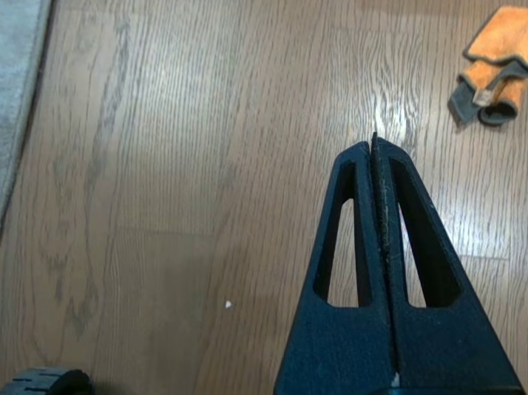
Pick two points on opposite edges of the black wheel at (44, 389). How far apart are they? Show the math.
Real size ≈ 10.0 cm
Edge pixels: (3, 387), (93, 393)
Apparent size = √((93 - 3)² + (393 - 387)²) = 90 px
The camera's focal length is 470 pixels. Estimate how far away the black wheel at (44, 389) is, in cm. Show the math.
Distance = focal length × real size / apparent size = 470 × 10.0 / 90 = 52.2 cm
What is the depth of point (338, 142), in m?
0.61
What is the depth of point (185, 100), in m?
0.63
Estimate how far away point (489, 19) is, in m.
0.64
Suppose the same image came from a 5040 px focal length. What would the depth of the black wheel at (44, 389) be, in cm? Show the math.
Distance = focal length × real size / apparent size = 5040 × 10.0 / 90 = 560.0 cm
